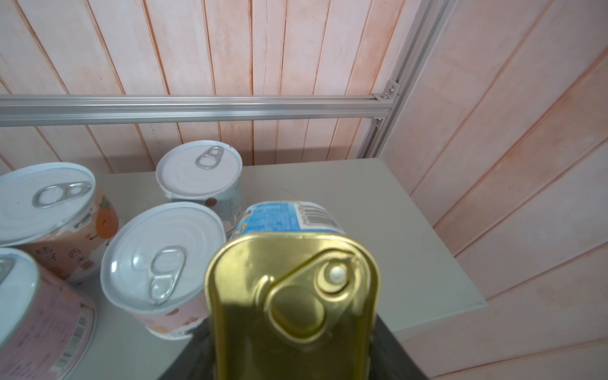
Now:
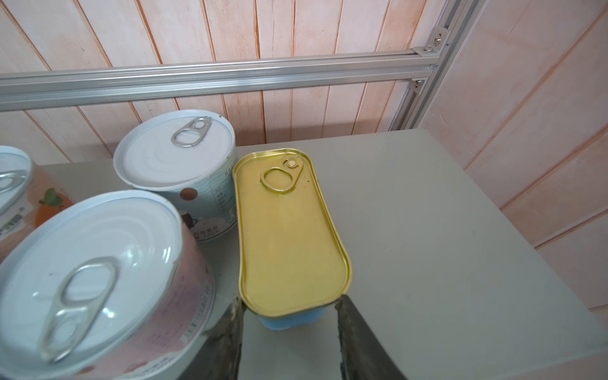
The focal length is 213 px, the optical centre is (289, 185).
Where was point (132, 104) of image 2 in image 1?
[138, 125]
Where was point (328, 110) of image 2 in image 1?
[307, 137]
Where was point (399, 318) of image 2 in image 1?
hidden
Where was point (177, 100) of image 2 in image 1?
[178, 123]
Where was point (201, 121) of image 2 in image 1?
[216, 149]
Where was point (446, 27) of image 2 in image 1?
[396, 81]
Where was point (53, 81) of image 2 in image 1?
[72, 103]
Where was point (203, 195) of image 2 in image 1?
[220, 203]
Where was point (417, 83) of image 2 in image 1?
[378, 120]
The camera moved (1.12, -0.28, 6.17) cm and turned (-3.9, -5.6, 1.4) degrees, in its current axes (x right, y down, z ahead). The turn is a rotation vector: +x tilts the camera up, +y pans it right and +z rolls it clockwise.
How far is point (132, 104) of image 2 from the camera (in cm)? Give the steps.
Same point in image 1: (138, 125)
Lens distortion: small
Without the rotation = (138, 125) rotated by (3.9, 5.6, -1.4) degrees = (163, 117)
Disparity in x = 163 - 132 = 31 px
Pixels from centre = 163 - 289 = -126 px
Depth = (focal length * move right - pixels from centre * move ahead) / disparity = (213 * 1.12 - (-126) * 6.17) / 31 = (238.56 - (-777.42)) / 31 = 1015.98 / 31 = 32.8 cm
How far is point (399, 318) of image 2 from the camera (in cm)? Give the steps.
Same point in image 1: hidden, so can't triangulate
Depth by eye: about 13.4 cm
